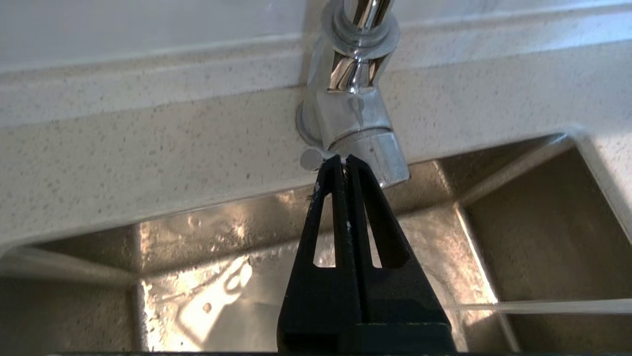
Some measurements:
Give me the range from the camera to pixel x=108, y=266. 0.347 m
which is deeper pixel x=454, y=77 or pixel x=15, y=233 pixel x=454, y=77
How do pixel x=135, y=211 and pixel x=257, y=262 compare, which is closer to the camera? pixel x=135, y=211
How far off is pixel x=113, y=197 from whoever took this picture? 0.253 m
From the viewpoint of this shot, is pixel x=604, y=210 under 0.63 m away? yes
